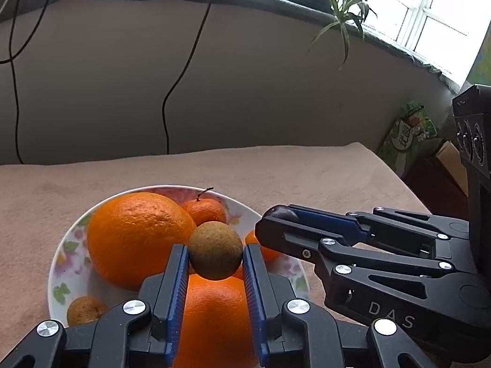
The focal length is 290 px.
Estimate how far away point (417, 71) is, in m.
0.63
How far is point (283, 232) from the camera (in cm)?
15.8
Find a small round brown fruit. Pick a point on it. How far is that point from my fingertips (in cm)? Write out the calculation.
Where the fingertips would meet: at (214, 252), depth ≈ 13.1 cm
Small round brown fruit: at (215, 246), depth ≈ 11.7 cm
Forward = object depth - fingertip depth = 11.7 - 13.1 = -1.4 cm
Right of the fingertips ≈ 0.0 cm
Down from the fingertips ≈ -0.6 cm
Total distance = √(forward² + right² + down²) = √((-1.4)² + 0.0² + (-0.6)²) = 1.5 cm
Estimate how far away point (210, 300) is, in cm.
13.4
